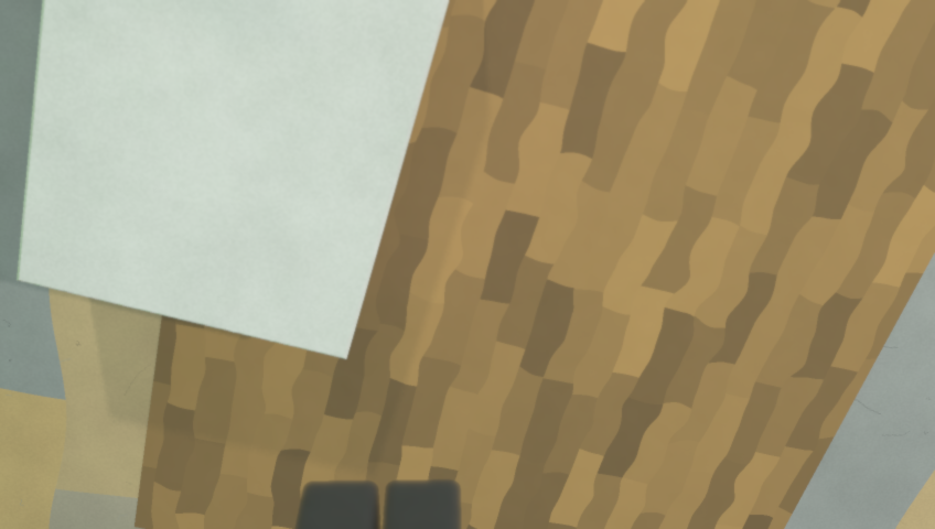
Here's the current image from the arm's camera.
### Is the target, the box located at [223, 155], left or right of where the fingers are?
left

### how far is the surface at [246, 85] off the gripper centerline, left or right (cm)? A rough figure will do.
left by 4 centimeters

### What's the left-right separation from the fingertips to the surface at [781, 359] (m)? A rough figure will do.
right by 0.11 meters

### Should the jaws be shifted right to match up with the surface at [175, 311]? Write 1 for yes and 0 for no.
0

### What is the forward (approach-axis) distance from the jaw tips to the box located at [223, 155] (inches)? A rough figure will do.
about 4 inches

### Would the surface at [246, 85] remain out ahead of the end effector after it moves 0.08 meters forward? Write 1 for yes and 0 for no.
1

